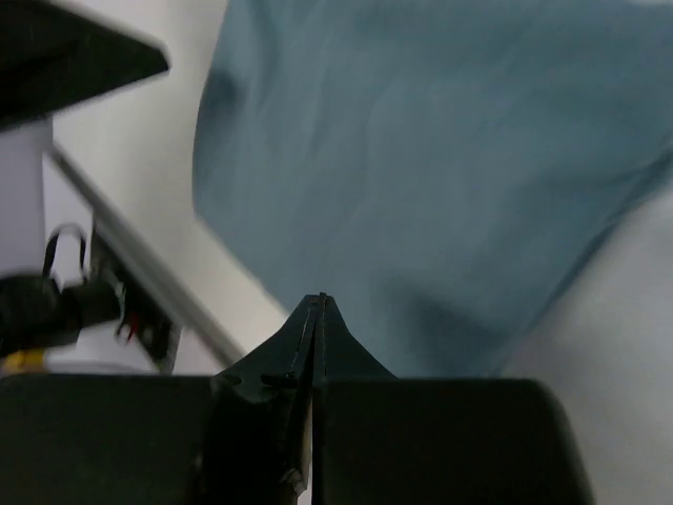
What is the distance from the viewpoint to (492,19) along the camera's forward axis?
0.174 meters

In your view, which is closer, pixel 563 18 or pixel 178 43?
pixel 563 18

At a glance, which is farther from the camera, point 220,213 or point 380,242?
point 220,213

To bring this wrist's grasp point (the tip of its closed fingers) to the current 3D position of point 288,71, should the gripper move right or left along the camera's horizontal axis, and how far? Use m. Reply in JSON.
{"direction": "left", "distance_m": 0.022}

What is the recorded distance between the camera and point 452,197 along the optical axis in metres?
0.196

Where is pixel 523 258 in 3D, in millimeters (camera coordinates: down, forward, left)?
(0, 183, -83)

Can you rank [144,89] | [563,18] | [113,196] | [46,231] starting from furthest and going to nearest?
[46,231], [113,196], [144,89], [563,18]

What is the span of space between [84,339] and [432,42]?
0.733 meters

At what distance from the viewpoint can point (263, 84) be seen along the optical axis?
25.1 cm

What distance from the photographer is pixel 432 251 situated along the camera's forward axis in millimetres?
205

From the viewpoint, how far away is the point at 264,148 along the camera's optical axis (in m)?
0.263

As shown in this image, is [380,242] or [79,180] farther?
[79,180]

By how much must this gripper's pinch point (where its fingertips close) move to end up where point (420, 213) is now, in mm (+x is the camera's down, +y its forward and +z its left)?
(-40, 57, -48)

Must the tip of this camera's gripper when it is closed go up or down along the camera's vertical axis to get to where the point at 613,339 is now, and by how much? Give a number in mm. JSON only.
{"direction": "down", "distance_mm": 19}

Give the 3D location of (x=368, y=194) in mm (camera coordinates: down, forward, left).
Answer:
(-35, 224, -17)

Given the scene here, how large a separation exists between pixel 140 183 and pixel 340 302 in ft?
1.054

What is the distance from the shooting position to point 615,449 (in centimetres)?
18.9

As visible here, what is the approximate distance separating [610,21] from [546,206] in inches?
2.73

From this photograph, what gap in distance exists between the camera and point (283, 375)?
7.8 cm

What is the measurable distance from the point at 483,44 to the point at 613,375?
0.520 feet

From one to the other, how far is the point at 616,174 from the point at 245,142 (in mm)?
207

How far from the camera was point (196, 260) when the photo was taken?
1.327 feet

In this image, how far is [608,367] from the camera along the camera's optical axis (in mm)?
185

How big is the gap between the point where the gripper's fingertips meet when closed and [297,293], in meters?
0.123

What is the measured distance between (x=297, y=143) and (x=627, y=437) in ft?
0.739

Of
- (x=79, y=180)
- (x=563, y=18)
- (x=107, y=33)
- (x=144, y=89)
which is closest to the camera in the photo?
(x=563, y=18)

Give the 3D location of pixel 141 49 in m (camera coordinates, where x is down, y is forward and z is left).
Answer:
(-0.100, 0.195, 0.093)
